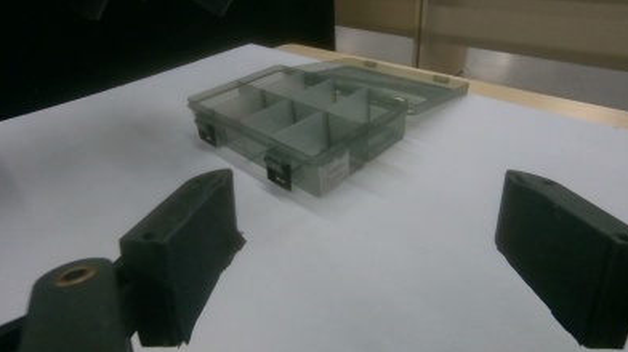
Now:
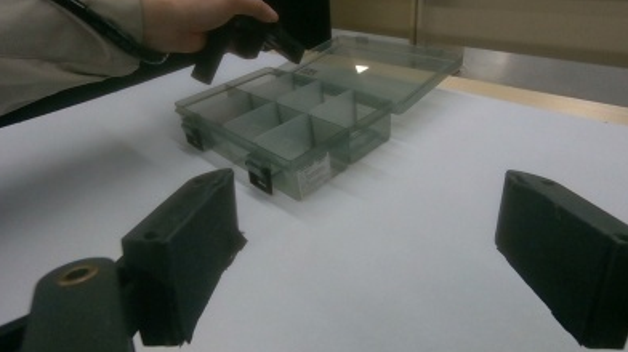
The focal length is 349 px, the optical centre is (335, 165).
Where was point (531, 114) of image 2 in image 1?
[545, 115]
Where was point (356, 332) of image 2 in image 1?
[381, 329]
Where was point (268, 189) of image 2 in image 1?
[287, 186]
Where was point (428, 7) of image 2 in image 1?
[433, 6]
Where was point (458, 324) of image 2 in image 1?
[483, 323]
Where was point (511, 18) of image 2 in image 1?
[516, 19]
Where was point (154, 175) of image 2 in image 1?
[168, 169]
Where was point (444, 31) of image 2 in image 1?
[448, 31]
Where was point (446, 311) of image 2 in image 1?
[469, 310]
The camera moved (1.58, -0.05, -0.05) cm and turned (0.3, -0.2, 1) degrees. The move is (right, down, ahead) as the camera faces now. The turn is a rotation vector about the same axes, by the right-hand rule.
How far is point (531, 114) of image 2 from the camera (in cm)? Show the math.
Same point in image 1: (545, 115)
Lens distortion: small
Without the rotation = (545, 115) rotated by (-0.3, 0.2, -1) degrees = (546, 113)
Shift in x = 546 - 531 = 15 px
Pixels from centre = 546 - 335 = 211 px
Depth = (focal length × move right - pixels from centre × move ahead) / shift = (349 × 1.58 - 211 × (-0.05)) / 15 = (551.42 - (-10.55)) / 15 = 561.97 / 15 = 37.5 cm
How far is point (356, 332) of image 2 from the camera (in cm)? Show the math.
Same point in image 1: (381, 329)
Lens distortion: small
Without the rotation = (381, 329) rotated by (-0.3, 0.2, -1) degrees = (385, 330)
Shift in x = 385 - 356 = 29 px
Pixels from centre = 385 - 335 = 50 px
Depth = (focal length × move right - pixels from centre × move ahead) / shift = (349 × 1.58 - 50 × (-0.05)) / 29 = (551.42 - (-2.5)) / 29 = 553.92 / 29 = 19.1 cm
